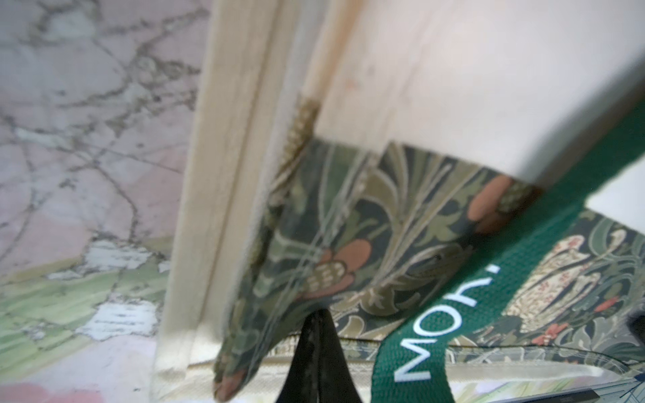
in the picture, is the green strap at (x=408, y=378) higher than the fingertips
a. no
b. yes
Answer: a.
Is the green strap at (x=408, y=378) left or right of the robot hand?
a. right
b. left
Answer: a.
